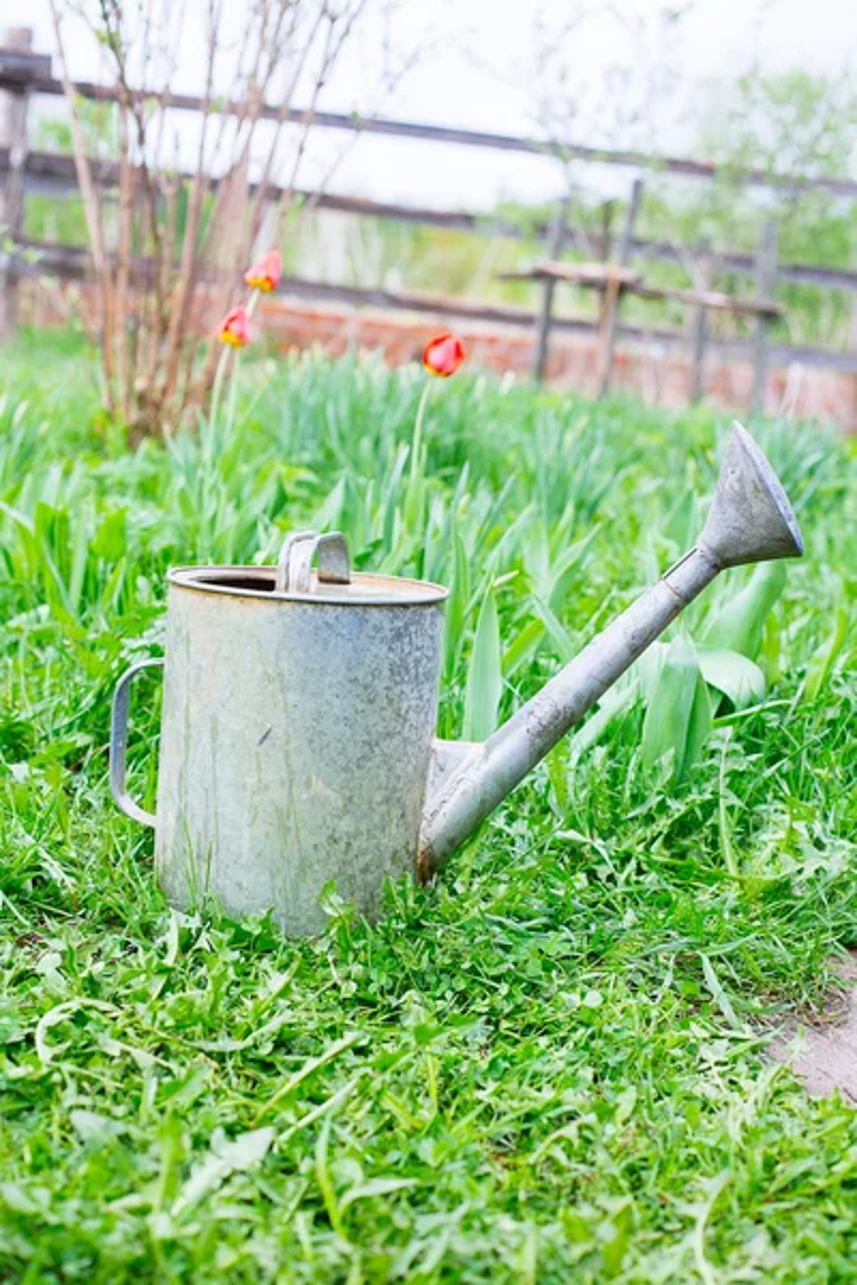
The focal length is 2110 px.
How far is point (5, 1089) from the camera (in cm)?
137.3
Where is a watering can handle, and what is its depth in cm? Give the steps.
Location: (123, 744)
Edge pixels: (125, 814), (133, 664)
Apparent span = sqrt((133 - 125)^2 + (814 - 664)^2) = 150 px
Real span: about 11.9 cm
Distance = focal length * real span / apparent span = 2110 * 11.9 / 150 = 167.4 cm
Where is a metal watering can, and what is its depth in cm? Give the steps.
Location: (367, 714)
Edge pixels: (136, 817), (791, 521)
Apparent span = sqrt((791 - 136)^2 + (817 - 521)^2) = 719 px
Real span: about 53.1 cm
Distance = focal length * real span / apparent span = 2110 * 53.1 / 719 = 155.8 cm
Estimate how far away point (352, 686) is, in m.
1.533
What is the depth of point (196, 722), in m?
1.567
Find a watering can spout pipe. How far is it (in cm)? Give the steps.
Location: (613, 652)
Edge pixels: (421, 870), (776, 480)
Apparent span = sqrt((776 - 421)^2 + (870 - 480)^2) = 527 px
Real span: about 39.4 cm
Distance = focal length * real span / apparent span = 2110 * 39.4 / 527 = 157.7 cm
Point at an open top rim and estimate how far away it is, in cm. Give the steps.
Location: (318, 587)
Edge pixels: (168, 579), (446, 596)
Apparent span = sqrt((446 - 168)^2 + (596 - 579)^2) = 279 px
Real span: about 21.6 cm
Distance = focal length * real span / apparent span = 2110 * 21.6 / 279 = 163.4 cm
